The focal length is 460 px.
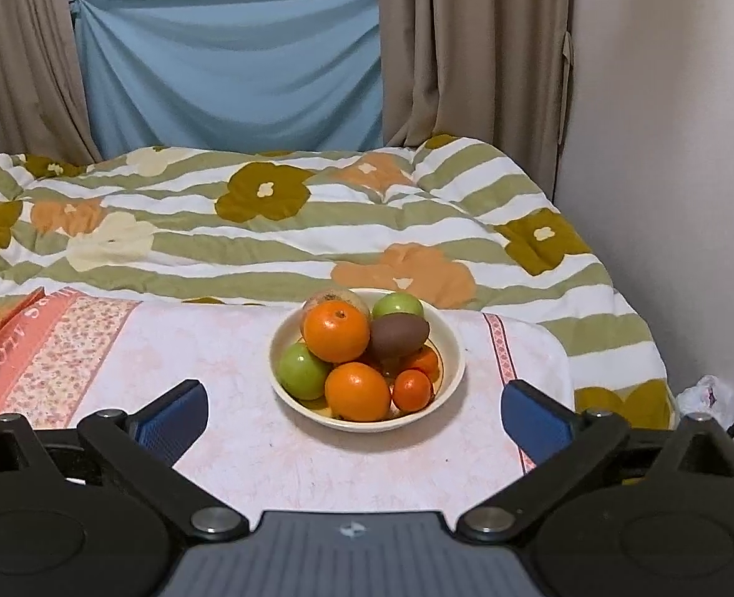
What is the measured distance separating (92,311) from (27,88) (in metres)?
1.38

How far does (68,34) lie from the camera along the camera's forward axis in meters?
1.21

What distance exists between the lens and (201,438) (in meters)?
0.41

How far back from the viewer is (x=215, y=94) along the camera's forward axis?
4.987 feet

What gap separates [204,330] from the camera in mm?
532

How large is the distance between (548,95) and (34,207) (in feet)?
5.33

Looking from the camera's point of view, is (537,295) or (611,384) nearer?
(611,384)

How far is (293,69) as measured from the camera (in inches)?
58.78

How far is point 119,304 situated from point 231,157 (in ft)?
2.72

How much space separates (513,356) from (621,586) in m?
0.48

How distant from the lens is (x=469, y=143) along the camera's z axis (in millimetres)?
1259

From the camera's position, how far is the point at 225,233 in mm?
1038

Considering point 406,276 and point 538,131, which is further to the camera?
point 538,131

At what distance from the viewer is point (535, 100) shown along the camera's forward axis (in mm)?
1413

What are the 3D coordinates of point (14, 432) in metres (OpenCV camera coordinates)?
(-0.068, 0.027, 0.069)

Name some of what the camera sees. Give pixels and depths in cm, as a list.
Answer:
- green apple (304, 369): 41.9 cm
- pale pink floral cloth (244, 440): 41.0 cm
- small tangerine (412, 389): 39.9 cm
- shallow cream ceramic bowl (448, 374): 46.3 cm
- brown oval fruit (399, 333): 43.8 cm
- blue sheet (232, 72): 147.9 cm

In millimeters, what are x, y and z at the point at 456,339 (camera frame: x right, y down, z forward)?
(92, 42, 476)

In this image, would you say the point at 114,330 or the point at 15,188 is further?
the point at 15,188
